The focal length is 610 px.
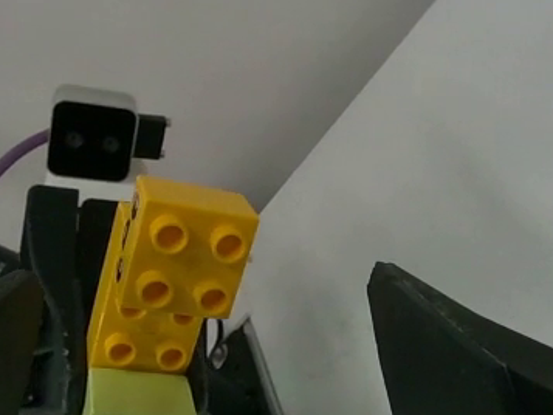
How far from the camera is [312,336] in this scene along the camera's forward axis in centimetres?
54.5

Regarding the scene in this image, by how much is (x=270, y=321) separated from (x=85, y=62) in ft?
1.14

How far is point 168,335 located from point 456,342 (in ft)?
0.36

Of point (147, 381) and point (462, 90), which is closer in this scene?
point (147, 381)

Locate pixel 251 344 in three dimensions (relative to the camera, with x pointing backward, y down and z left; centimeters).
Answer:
(-60.0, 13.4, 2.5)

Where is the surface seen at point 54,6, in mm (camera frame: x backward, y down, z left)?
(-630, -214, 236)

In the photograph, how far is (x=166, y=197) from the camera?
0.16 metres

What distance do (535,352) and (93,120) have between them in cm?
24.5

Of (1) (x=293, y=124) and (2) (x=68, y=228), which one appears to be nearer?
(2) (x=68, y=228)

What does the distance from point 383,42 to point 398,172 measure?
0.26 meters

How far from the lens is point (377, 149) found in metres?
0.61

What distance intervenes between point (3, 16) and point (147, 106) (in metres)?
0.18

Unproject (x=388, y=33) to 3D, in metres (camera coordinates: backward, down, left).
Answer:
(-0.754, -0.212, -0.134)

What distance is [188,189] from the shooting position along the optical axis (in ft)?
0.55

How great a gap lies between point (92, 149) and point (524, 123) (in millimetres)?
335

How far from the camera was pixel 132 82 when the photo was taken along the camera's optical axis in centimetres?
69.4

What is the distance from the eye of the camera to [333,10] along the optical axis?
72.1 cm

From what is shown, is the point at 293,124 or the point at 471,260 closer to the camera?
the point at 471,260

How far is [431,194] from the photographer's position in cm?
51.9

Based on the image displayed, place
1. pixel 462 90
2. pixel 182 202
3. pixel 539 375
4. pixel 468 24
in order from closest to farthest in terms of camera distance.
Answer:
pixel 539 375 < pixel 182 202 < pixel 462 90 < pixel 468 24

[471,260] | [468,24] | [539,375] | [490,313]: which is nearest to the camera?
[539,375]

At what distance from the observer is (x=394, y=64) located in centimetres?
67.2

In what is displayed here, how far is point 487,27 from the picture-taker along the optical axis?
1.889ft
